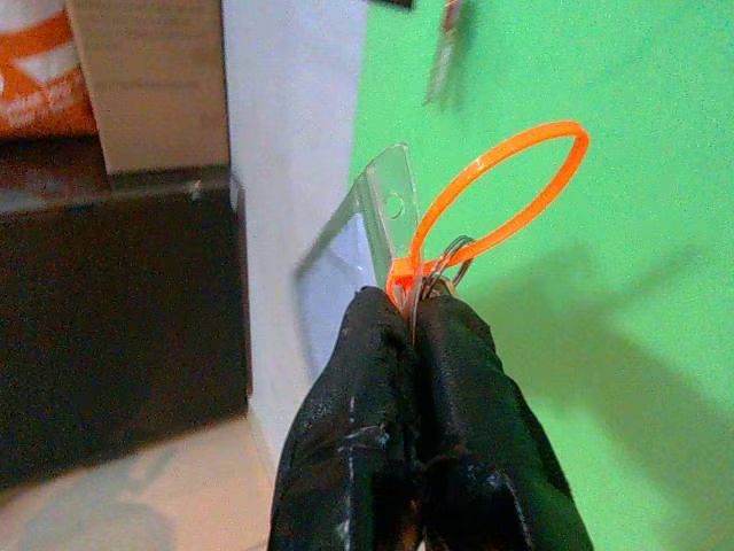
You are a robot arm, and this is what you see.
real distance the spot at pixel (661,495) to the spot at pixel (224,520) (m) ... 0.79
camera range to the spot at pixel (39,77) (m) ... 0.63
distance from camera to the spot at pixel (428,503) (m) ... 0.06
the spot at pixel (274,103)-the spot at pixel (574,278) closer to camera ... spot at pixel (574,278)
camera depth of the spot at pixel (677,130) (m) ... 0.16
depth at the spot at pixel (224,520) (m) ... 0.80
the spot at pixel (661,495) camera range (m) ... 0.18
